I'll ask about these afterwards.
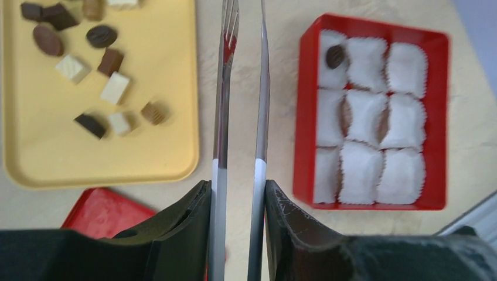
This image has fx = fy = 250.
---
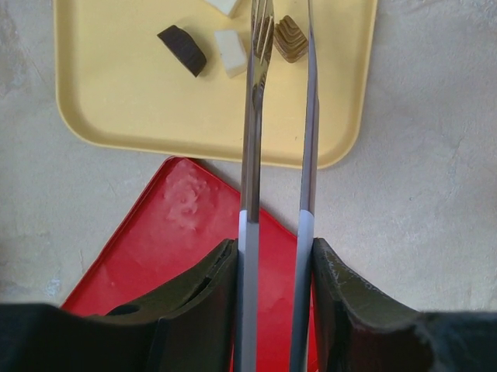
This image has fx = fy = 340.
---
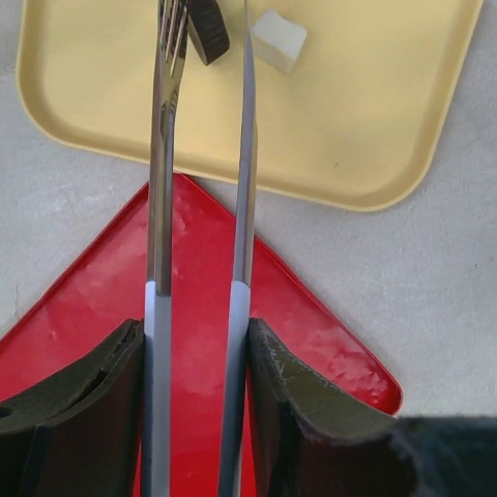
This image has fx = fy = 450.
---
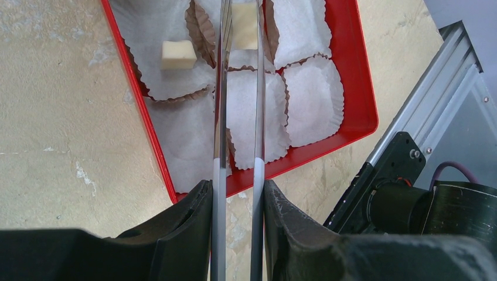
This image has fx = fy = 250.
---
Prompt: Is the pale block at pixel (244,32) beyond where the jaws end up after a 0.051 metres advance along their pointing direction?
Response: yes

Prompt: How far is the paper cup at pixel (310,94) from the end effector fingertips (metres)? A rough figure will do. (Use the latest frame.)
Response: 0.16 metres

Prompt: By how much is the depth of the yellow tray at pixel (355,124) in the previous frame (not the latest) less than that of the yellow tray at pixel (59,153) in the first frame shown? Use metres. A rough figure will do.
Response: 0.07 metres

